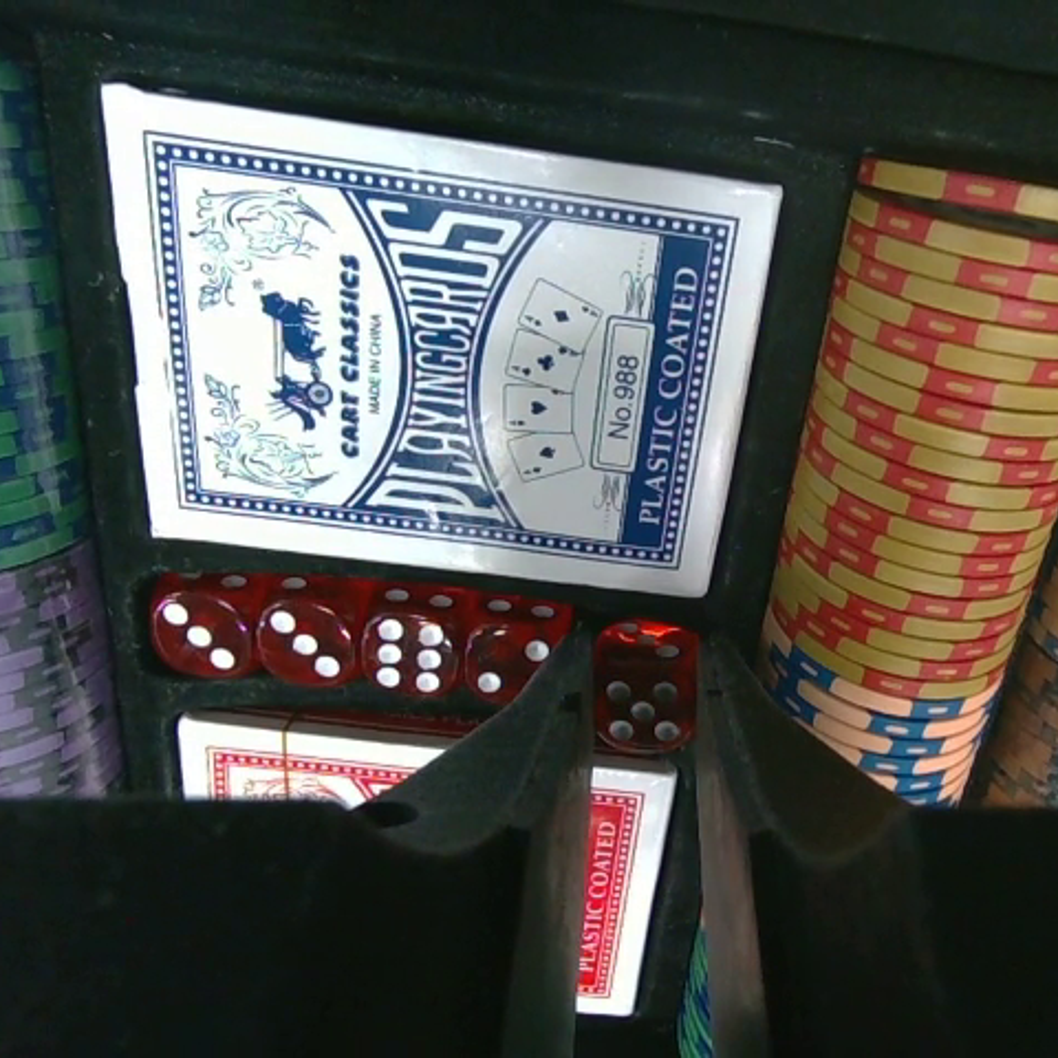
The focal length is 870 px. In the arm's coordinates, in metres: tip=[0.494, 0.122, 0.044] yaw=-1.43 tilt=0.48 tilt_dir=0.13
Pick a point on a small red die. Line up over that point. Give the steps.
Small red die: pixel (201, 611)
Where the gripper would land: (647, 652)
Error right in the picture ≈ -0.075 m
Error up in the picture ≈ 0.009 m
Picture right, in the arm's axes = (cos(yaw), sin(yaw)) = (cos(-1.43), sin(-1.43)) = (0.140, -0.990)
Picture up, in the arm's axes = (-sin(yaw), cos(yaw)) = (0.990, 0.140)
Move = error right * picture right + error up * picture up = -0.075 * (0.140, -0.990) + 0.009 * (0.990, 0.140) = (-0.002, 0.076) m
New position = tip + move = (0.494, 0.122) + (-0.002, 0.076) = (0.492, 0.198) m
Distance to move = sqrt((-0.002)^2 + 0.076^2) = 0.076 m
Lined up before the move (within 0.02 m)? 0.076 >= 0.02, so no
